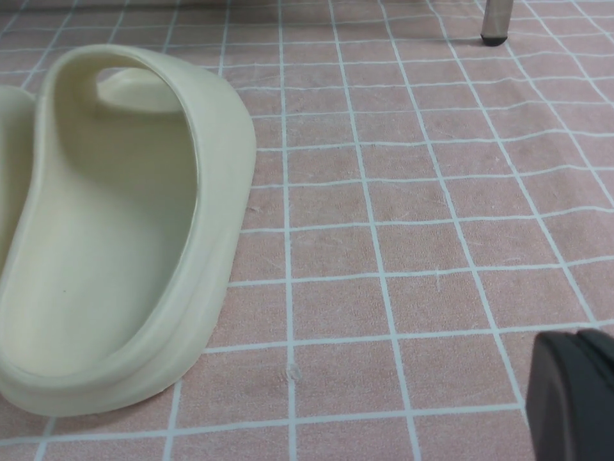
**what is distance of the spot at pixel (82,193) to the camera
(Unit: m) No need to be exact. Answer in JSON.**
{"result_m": 0.32}

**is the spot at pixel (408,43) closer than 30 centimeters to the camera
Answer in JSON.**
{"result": false}

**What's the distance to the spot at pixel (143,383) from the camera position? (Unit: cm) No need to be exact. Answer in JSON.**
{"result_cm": 25}

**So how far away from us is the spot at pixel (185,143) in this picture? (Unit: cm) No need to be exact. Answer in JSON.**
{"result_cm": 35}

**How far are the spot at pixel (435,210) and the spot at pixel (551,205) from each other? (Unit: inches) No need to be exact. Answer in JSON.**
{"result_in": 3}

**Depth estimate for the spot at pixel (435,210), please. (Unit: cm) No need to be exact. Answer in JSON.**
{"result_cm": 34}

